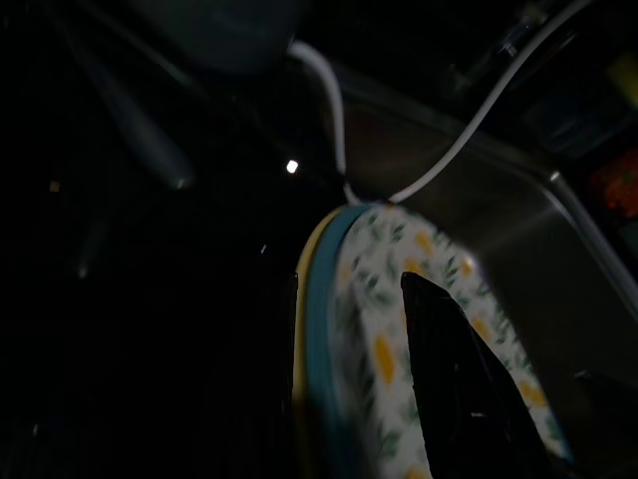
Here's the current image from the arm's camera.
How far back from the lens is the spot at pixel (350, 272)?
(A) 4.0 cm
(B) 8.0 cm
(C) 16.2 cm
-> C
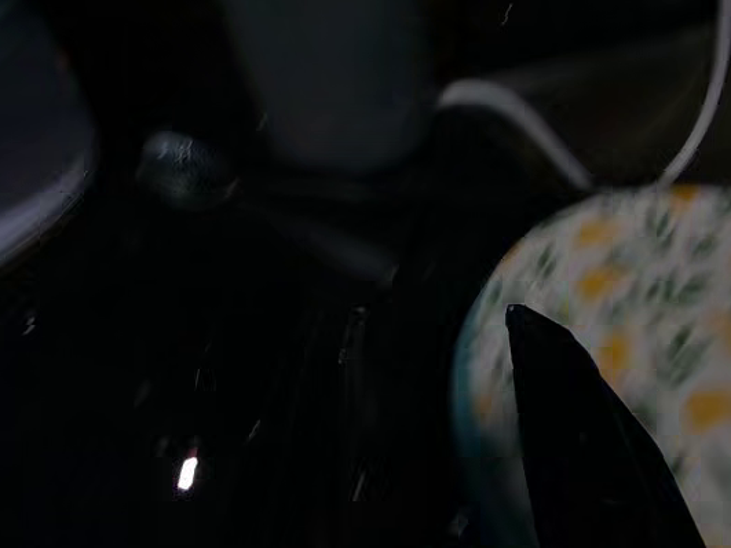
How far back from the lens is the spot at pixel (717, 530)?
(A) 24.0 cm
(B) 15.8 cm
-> B
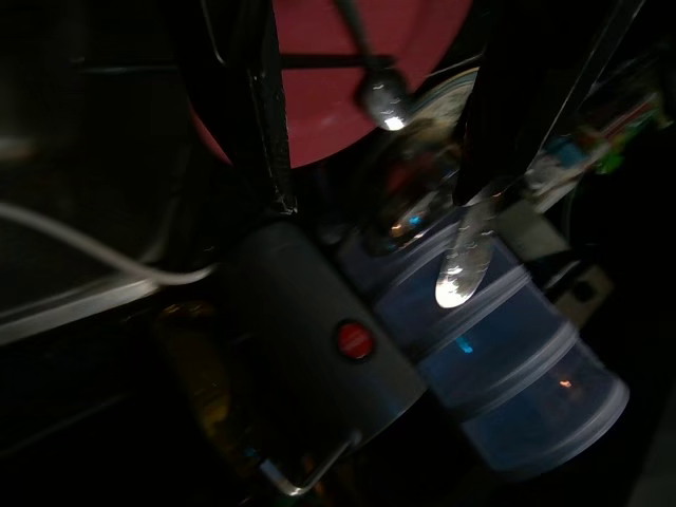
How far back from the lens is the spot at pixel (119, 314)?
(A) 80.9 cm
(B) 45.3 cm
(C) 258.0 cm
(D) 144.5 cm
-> B
